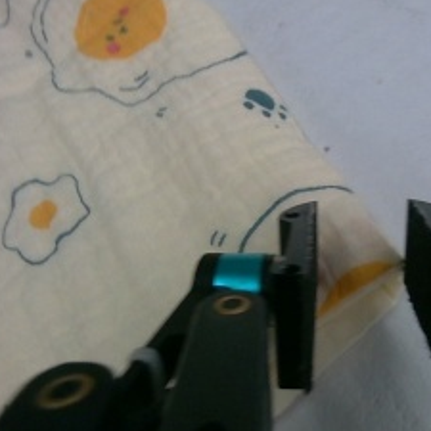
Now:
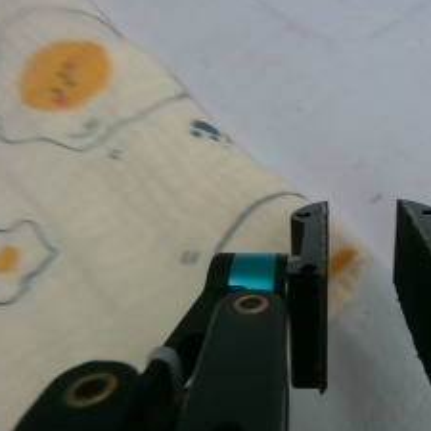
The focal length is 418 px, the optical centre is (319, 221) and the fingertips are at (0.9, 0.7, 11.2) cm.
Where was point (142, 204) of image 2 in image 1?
[180, 170]
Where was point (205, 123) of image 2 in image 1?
[262, 92]
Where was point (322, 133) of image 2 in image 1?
[389, 113]
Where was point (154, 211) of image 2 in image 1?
[190, 180]
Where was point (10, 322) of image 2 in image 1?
[38, 284]
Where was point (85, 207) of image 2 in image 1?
[124, 167]
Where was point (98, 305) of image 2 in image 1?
[121, 277]
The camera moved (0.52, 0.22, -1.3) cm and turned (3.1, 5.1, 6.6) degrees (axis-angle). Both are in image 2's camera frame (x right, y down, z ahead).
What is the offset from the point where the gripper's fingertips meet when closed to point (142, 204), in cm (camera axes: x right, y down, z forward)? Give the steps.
Match in image 1: (180, 170)
Lens distortion: small
With the camera's turn undone = (180, 170) rotated by (-3.1, -5.1, -6.6) degrees = (134, 210)
Parallax in x = 134 - 142 = -8 px, too small to triangulate
Depth by eye ~ 14.7 cm
Right of the camera = (x - centre x) * depth / focal length = (142 - 319) * 14.7 / 418 = -6.2 cm
Down from the camera = (y - centre y) * depth / focal length = (204 - 221) * 14.7 / 418 = -0.6 cm
From the fingertips = (right, down, depth) - fingertips = (-6.2, -0.6, 14.7) - (0.9, 0.7, 11.2) = (-7.1, -1.3, 3.5) cm
Between the fingers? no
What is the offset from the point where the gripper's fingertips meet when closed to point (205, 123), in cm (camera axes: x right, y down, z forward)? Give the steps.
Match in image 1: (262, 92)
Lens distortion: small
With the camera's turn undone = (262, 92) rotated by (-3.1, -5.1, -6.6) degrees = (211, 124)
Parallax in x = 211 - 205 = 6 px, too small to triangulate
Depth by eye ~ 16.1 cm
Right of the camera = (x - centre x) * depth / focal length = (205 - 319) * 16.1 / 418 = -4.4 cm
Down from the camera = (y - centre y) * depth / focal length = (123 - 221) * 16.1 / 418 = -3.8 cm
From the fingertips = (right, down, depth) - fingertips = (-4.4, -3.8, 16.1) - (0.9, 0.7, 11.2) = (-5.3, -4.5, 4.9) cm
Between the fingers? no
